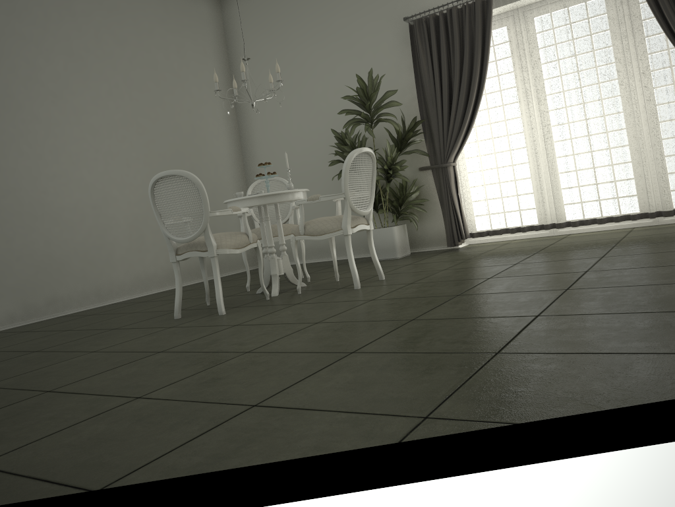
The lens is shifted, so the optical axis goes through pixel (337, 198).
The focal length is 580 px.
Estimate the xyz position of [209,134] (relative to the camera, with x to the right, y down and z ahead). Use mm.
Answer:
(-1708, -857, 7792)

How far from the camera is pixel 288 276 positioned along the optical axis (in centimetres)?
499

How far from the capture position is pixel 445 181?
6.35 metres

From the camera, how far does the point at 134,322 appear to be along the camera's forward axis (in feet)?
14.4

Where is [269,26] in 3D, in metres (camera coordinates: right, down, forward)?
(-0.91, -2.32, 7.88)

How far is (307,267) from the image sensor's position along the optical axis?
23.3 feet

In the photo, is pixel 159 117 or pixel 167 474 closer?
pixel 167 474

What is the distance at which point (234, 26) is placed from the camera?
26.9 ft

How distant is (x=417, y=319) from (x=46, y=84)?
4864 mm

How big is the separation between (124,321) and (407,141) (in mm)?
3455

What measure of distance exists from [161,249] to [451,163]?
11.5 feet

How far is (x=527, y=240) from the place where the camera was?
6211 millimetres

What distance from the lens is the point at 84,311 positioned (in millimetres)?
5832

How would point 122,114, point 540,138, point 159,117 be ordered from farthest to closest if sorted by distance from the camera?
point 159,117 → point 122,114 → point 540,138

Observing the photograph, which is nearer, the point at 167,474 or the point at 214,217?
the point at 167,474

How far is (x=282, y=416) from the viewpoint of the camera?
5.74 feet

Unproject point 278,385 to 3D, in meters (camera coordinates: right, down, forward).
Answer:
(-0.21, 0.67, 2.09)

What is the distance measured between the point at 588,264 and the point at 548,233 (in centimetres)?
251

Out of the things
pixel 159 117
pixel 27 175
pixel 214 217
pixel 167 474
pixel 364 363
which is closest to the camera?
pixel 167 474

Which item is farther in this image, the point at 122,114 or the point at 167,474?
the point at 122,114

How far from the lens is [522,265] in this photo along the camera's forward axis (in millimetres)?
4292

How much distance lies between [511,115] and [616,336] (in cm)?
441

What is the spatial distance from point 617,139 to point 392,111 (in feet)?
8.15
